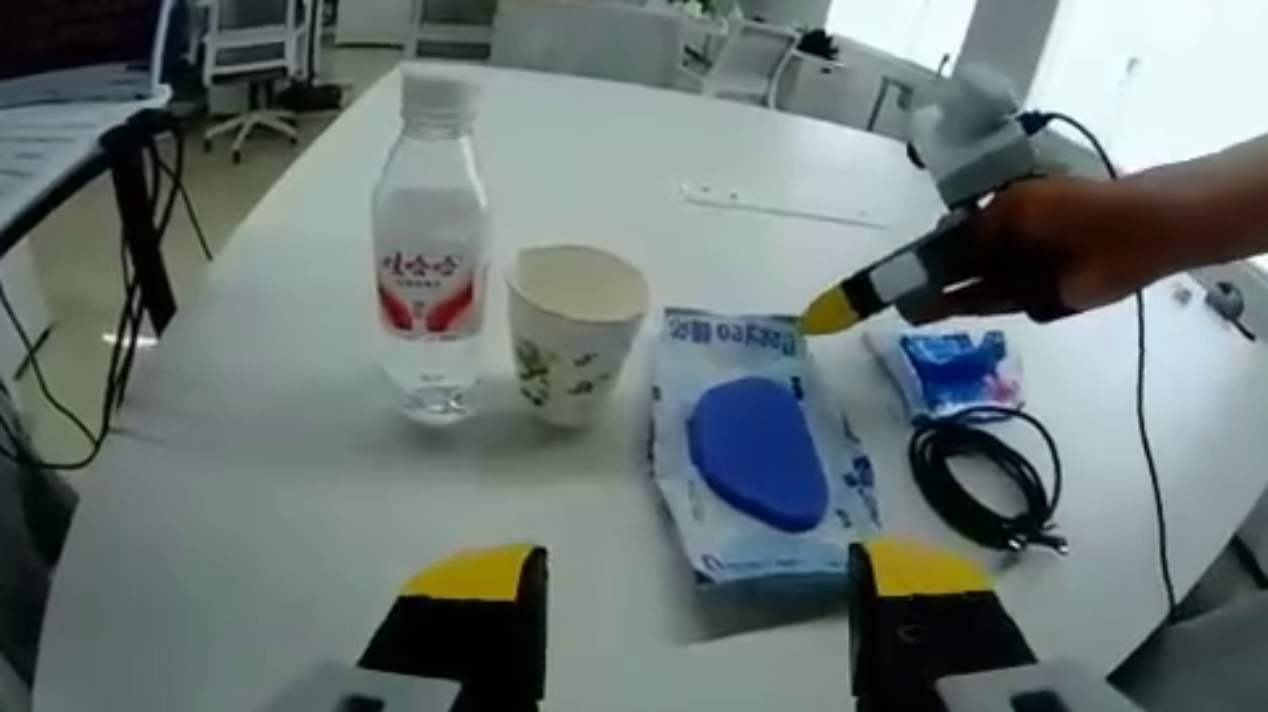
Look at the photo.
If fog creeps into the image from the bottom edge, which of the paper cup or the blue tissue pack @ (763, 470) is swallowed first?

The blue tissue pack.

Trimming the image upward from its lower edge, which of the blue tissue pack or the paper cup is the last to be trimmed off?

The paper cup.

